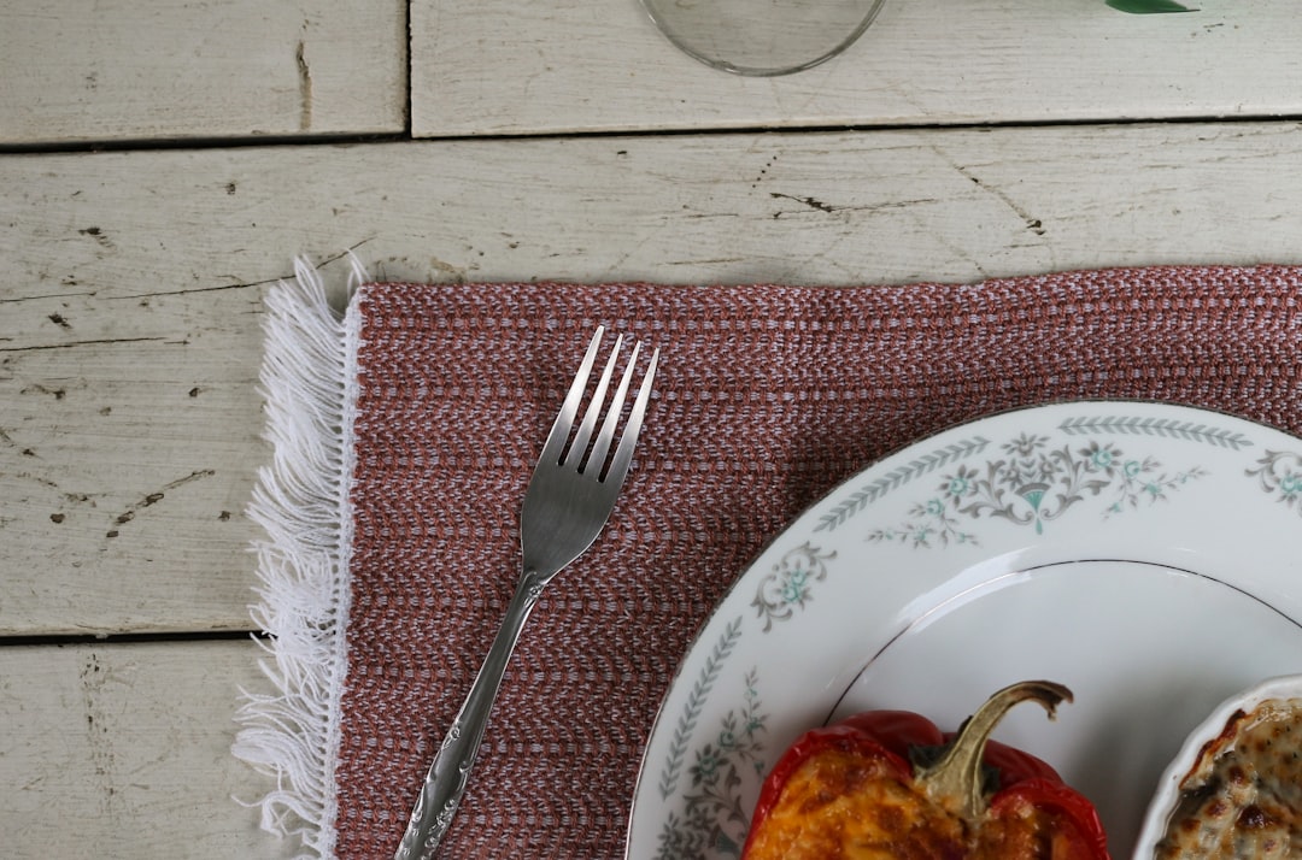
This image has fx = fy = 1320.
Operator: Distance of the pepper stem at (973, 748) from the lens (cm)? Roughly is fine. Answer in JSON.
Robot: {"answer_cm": 33}
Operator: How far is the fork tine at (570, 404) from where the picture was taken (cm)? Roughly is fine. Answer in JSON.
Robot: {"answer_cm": 38}
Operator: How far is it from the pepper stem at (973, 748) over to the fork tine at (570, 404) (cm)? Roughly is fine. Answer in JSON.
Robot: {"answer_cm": 14}
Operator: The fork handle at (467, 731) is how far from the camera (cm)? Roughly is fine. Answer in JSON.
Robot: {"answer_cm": 37}
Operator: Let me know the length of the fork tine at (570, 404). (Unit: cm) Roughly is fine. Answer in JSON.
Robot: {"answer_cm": 4}
